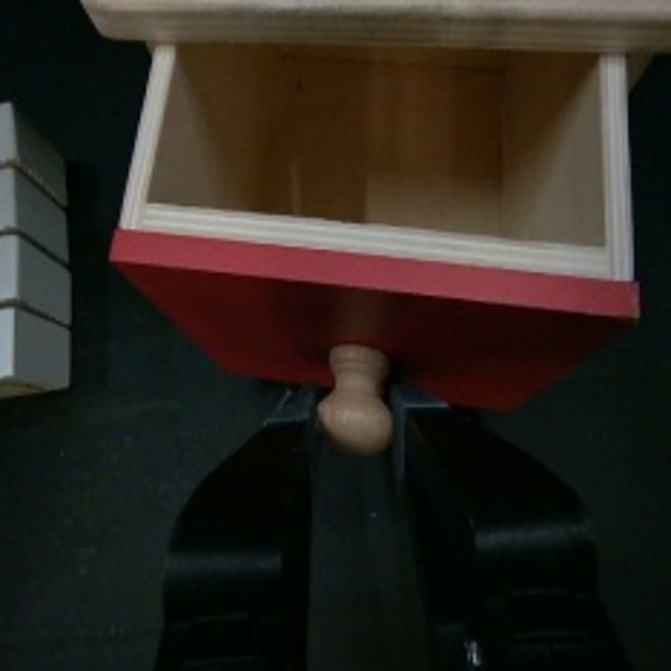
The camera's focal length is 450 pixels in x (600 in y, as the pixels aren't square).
1. Can you measure point column 265, row 531 to point column 119, row 130 in inches?
~7.5 inches
2. Is point column 457, row 474 set back farther from the camera than point column 119, row 130?
no
3. How far are point column 81, row 313 and point column 457, row 474 from each other in inches?
~6.9 inches
4. How much more distant from the viewpoint is point column 7, row 230 than point column 445, row 463 in inches?
~3.1 inches
5. the depth at point column 153, row 133 in inches?
~4.0 inches
6. Not the pixel distance, the real one: how far is point column 7, row 230 from point column 153, row 133 in inches?
~4.2 inches
7. Tell me if point column 81, row 313 is farther away than point column 265, row 531.
yes
